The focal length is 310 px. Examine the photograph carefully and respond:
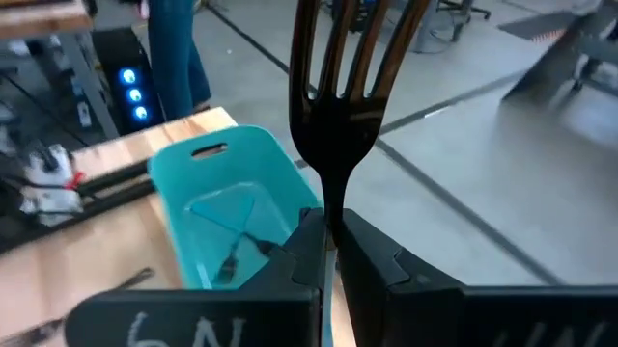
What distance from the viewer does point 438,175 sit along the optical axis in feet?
6.013

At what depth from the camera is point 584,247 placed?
4.949ft

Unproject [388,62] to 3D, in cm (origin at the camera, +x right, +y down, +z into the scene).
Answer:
(2.3, -3.0, 8.7)

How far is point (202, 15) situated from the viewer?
11.336 feet

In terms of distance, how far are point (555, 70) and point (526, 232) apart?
5.260 ft

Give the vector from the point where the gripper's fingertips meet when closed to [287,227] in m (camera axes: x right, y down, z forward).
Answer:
(-0.042, 0.073, 0.394)

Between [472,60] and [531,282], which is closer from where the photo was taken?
[531,282]

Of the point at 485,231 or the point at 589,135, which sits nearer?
the point at 485,231

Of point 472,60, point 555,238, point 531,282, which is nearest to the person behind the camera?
point 531,282

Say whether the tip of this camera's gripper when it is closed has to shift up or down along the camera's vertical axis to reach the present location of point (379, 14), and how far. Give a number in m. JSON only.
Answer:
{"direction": "up", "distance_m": 0.060}

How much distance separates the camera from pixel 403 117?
225.7 cm

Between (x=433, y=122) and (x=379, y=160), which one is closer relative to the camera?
(x=379, y=160)

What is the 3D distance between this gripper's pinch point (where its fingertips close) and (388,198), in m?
1.641

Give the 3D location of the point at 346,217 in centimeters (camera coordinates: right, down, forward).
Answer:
(1.2, 1.5, 9.8)

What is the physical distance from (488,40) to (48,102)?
390.0cm

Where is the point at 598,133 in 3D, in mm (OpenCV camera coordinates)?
(2047, -262, 2184)

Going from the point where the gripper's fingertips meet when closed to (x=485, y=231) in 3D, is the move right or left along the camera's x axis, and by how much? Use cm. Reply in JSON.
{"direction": "right", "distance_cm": 87.6}

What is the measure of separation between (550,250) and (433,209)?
560mm

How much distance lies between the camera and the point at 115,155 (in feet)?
2.033

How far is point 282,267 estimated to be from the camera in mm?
66

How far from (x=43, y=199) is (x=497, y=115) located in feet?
8.646

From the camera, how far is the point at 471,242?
1508 millimetres

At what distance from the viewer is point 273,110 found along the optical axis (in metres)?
2.238

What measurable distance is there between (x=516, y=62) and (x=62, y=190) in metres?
3.612

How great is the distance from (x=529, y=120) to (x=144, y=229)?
2642 millimetres

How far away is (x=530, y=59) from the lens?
303.7 cm

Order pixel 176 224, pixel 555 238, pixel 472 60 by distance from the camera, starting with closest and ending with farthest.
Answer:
pixel 176 224, pixel 555 238, pixel 472 60
